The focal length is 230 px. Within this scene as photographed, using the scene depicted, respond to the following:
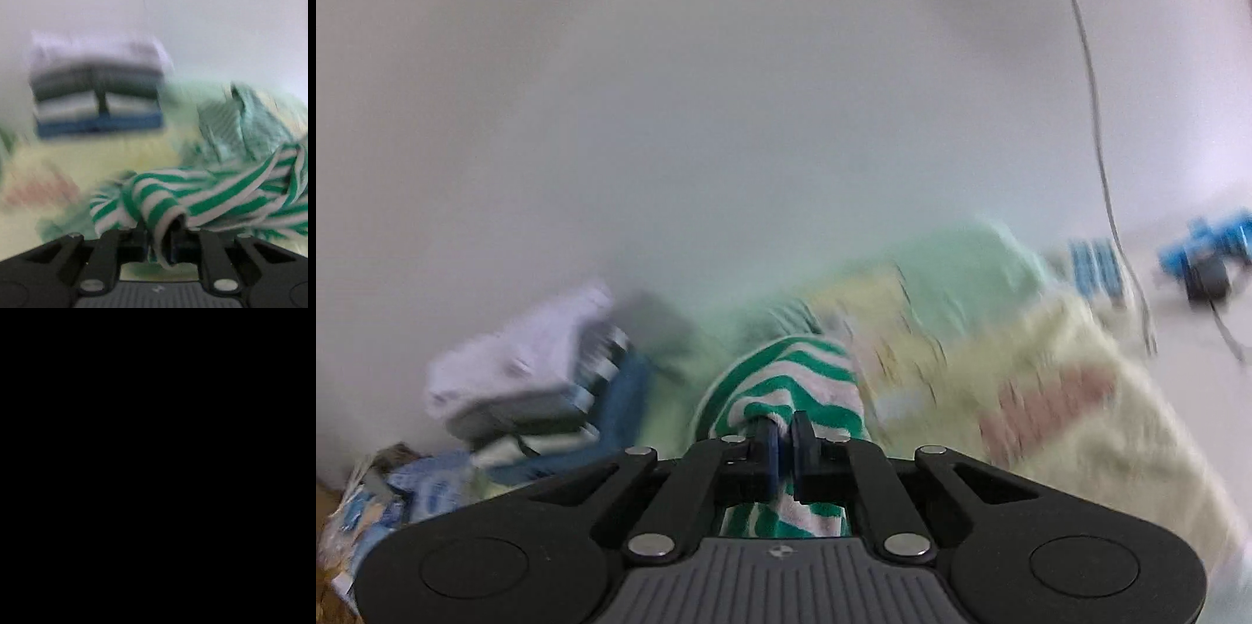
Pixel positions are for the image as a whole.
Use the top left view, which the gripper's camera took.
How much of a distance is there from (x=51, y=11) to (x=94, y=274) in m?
0.553

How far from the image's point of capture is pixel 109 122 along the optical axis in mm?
387

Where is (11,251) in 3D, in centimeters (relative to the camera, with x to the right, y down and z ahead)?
(-18.1, 11.9, 22.8)

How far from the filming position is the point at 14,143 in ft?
1.306

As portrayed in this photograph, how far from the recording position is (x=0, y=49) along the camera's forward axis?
42.6 cm

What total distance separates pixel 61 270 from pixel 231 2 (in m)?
0.644

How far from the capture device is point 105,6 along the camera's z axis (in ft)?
1.448

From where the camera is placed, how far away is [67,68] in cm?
31.1

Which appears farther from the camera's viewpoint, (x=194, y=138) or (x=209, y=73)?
(x=209, y=73)

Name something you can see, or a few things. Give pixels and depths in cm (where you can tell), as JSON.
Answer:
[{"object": "crumpled light green cloth", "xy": [239, 126], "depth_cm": 38.6}, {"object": "pale yellow-green bed cover", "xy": [37, 174], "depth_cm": 33.4}, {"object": "green-and-white striped garment", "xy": [245, 196]}]

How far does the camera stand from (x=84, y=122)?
0.374 meters

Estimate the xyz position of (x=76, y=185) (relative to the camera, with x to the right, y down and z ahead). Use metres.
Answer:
(-0.115, 0.046, 0.321)

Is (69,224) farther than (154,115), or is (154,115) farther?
(154,115)

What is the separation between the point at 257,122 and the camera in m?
0.401

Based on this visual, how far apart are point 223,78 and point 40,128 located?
51.1 centimetres

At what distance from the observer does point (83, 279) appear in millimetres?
62

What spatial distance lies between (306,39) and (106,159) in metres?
0.727
